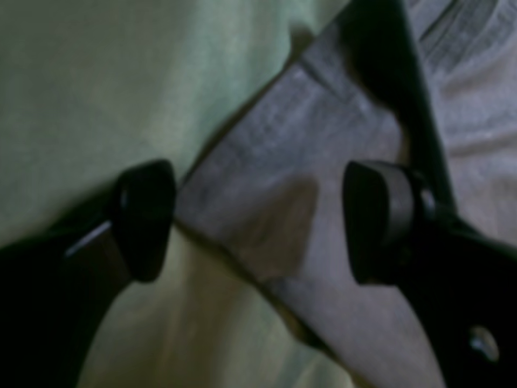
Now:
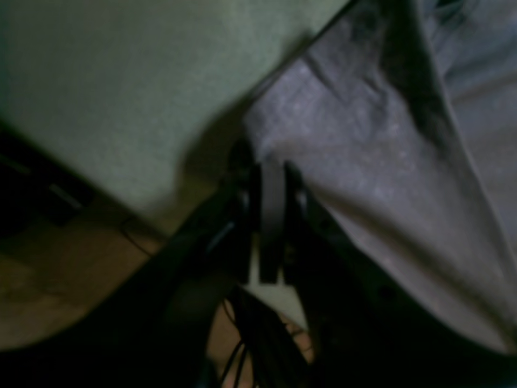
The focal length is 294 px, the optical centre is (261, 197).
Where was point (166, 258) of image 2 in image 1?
on the gripper
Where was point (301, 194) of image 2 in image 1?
on the gripper
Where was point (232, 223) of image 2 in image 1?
on the gripper
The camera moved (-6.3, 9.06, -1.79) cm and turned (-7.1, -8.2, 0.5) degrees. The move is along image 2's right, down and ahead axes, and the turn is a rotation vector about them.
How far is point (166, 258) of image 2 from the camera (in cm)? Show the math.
Same point in image 1: it moves with the camera, so can't triangulate
Depth ≈ 7.0 cm
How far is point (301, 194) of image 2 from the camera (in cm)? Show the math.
Same point in image 1: it moves with the camera, so can't triangulate
Depth ≈ 9.5 cm
